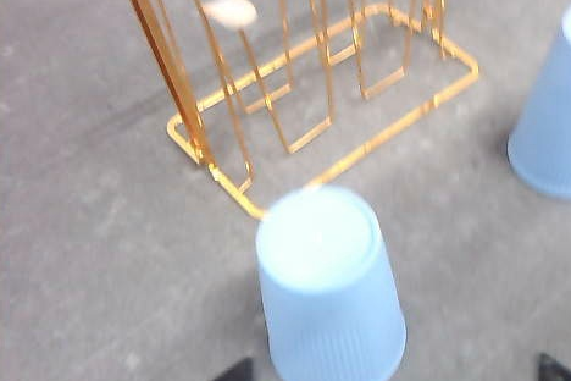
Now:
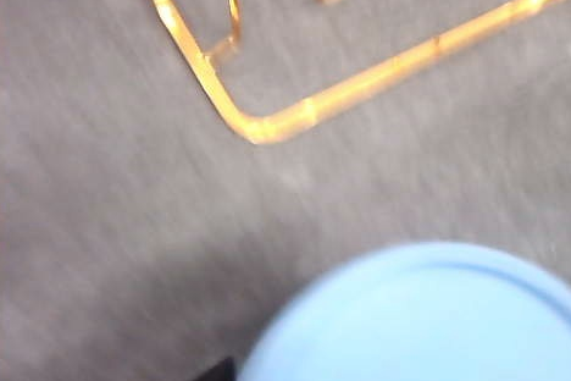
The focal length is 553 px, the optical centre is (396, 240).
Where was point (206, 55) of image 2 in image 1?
[239, 189]
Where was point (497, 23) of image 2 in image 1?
[380, 141]
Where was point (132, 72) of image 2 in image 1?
[205, 204]
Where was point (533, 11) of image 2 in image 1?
[399, 131]
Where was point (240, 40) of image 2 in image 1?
[254, 179]
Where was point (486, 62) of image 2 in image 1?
[377, 160]
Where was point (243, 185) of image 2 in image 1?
hidden
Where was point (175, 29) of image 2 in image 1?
[222, 181]
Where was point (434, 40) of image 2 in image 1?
[350, 155]
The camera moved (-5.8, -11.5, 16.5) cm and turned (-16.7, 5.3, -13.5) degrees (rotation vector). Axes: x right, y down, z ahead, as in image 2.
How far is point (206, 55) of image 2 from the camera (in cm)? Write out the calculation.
Same point in image 1: (239, 189)
Lens distortion: small
Without the rotation = (239, 189) rotated by (16.7, -5.3, 13.5) degrees = (205, -34)
Shift in y = -34 - 55 = -89 px
Pixels from centre = -34 - 240 = -274 px
Depth = (focal length · move down - pixels from centre · move ahead) / shift = (553 · (-11.5) - (-274) · 16.5) / (-89) = (-6359.5 - (-4521)) / (-89) = -1838.5 / (-89) = 20.7 cm
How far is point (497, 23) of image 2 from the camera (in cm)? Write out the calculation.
Same point in image 1: (380, 141)
Lens distortion: small
Without the rotation = (380, 141) rotated by (16.7, -5.3, 13.5) degrees = (371, -47)
Shift in x = 371 - 497 = -126 px
Pixels from centre = 371 - 396 = -25 px
Depth = (focal length · move right - pixels from centre · move ahead) / shift = (553 · (-5.8) - (-25) · 16.5) / (-126) = (-3207.4 - (-412.5)) / (-126) = -2794.9 / (-126) = 22.2 cm
